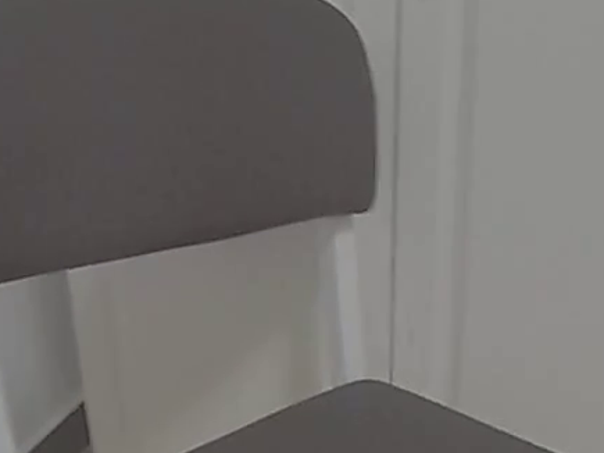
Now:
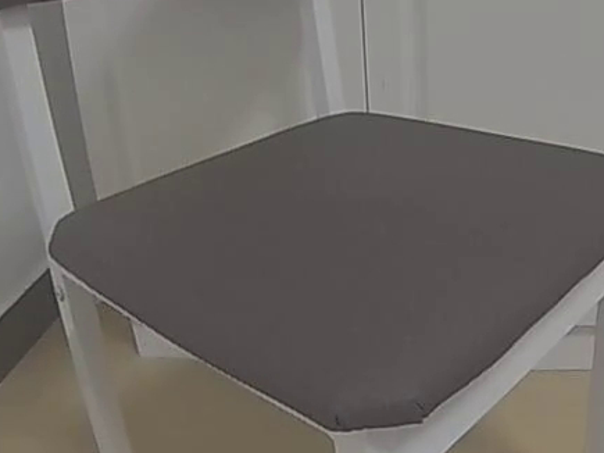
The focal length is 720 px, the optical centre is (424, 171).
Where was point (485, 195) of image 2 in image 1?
out of view
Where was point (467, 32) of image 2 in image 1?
[512, 283]
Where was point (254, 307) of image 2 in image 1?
out of view
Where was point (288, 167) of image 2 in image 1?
out of view
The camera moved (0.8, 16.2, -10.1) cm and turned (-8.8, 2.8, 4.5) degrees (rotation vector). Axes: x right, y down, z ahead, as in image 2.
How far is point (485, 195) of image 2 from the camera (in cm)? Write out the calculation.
In image 1: out of view, so can't triangulate
Depth by eye: about 54.4 cm
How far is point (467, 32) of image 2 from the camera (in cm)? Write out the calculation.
In image 1: (512, 283)
Lens distortion: small
Without the rotation = (512, 283) rotated by (8.8, -2.8, -4.5) degrees = (480, 166)
Parallax in y = 166 - 32 = 134 px
Pixels from centre = 166 - 171 = -5 px
Depth = (focal length * move down - pixels from centre * move ahead) / parallax = (720 * 16.2 - (-5) * (-10.1)) / 134 = (11664 - 50.5) / 134 = 11613.5 / 134 = 86.7 cm
